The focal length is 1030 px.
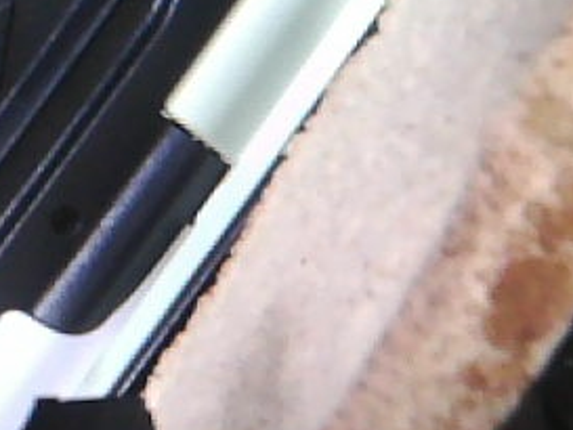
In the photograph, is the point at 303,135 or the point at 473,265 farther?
the point at 303,135

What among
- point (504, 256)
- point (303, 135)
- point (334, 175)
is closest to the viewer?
point (504, 256)

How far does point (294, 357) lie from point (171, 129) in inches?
4.25

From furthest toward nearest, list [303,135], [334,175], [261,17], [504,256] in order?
[261,17] > [303,135] > [334,175] > [504,256]

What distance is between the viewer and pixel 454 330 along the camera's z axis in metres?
0.101

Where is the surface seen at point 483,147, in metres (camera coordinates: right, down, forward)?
(0.021, -0.007, 0.108)

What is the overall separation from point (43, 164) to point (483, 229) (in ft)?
0.442

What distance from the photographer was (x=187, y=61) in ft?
0.734

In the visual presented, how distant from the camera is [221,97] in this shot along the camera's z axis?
0.230 m

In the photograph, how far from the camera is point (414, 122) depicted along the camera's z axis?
13.0cm

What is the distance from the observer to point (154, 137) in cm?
22.7

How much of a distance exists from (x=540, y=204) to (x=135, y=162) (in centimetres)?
13.9

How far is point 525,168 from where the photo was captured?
0.334 ft

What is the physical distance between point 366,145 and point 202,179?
94 millimetres

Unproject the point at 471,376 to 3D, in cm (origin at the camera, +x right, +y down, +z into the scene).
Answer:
(1.8, 1.6, 10.2)

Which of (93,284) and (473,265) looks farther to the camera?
(93,284)

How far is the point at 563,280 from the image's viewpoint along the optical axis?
0.102m

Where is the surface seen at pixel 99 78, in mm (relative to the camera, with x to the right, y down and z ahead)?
(-39, -29, 216)

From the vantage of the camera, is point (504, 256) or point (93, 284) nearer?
point (504, 256)

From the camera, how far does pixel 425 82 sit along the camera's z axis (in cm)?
13.5

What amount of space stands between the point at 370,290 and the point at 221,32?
0.398 feet

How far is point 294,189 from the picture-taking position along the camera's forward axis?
0.161 metres

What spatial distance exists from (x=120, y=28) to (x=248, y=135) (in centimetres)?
3.7
